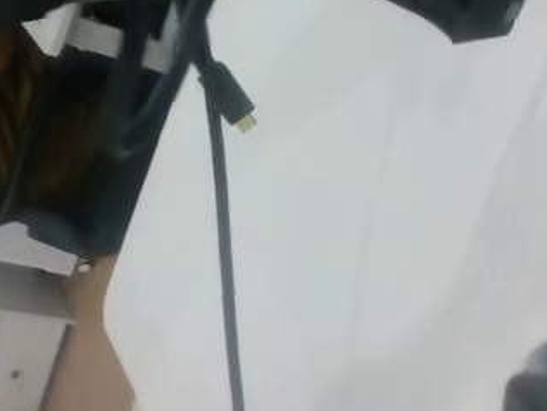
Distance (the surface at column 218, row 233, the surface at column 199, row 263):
0.04 m
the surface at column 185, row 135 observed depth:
0.78 m
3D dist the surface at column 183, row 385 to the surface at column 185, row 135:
0.19 m
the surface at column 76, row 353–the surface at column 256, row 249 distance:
2.86 m
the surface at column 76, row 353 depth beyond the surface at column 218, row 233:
2.71 m
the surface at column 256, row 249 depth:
0.65 m
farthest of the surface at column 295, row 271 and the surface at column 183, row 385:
the surface at column 183, row 385
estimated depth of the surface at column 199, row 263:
0.72 m
